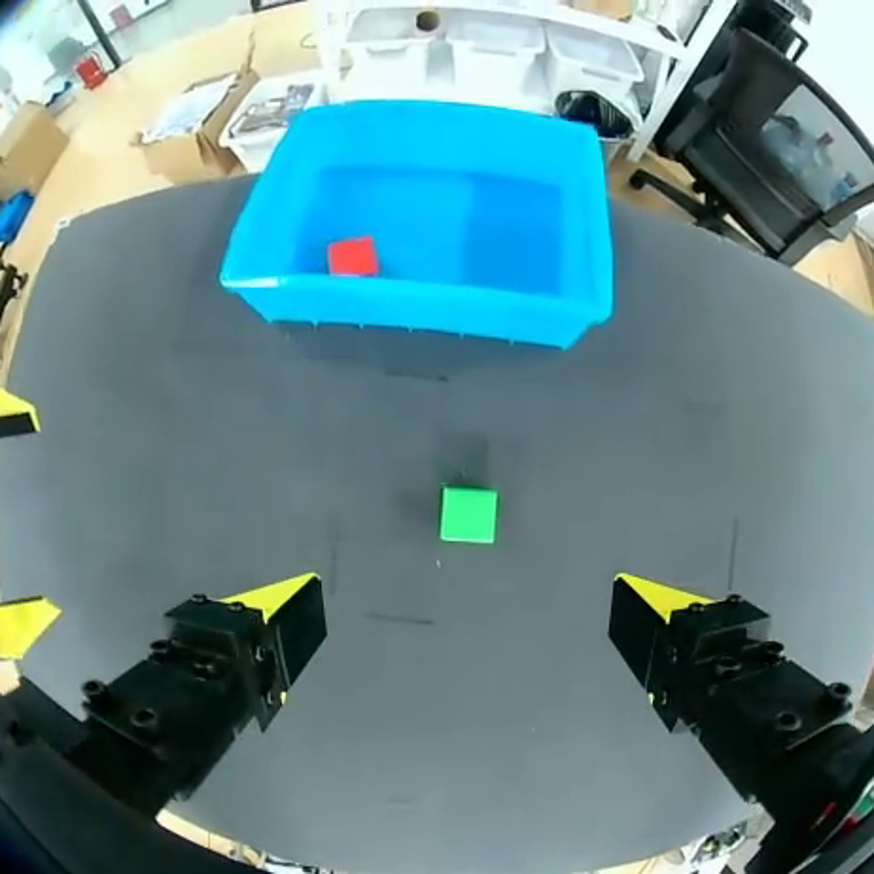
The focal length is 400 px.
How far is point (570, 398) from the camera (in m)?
0.26
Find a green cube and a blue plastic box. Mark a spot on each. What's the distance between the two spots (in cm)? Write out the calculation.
Green cube: pixel (468, 513), depth ≈ 21.8 cm
Blue plastic box: pixel (411, 313), depth ≈ 22.6 cm
Gap in the image plane ≈ 12.1 cm
Depth gap = 22.6 − 21.8 = 0.8 cm
Straight-line distance = √(gap in the image plane² + depth gap²) = √(12.1² + 0.8²) = 12.1 cm
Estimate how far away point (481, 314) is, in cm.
22.1
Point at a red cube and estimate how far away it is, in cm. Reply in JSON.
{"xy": [350, 256], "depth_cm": 22.6}
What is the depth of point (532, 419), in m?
0.26
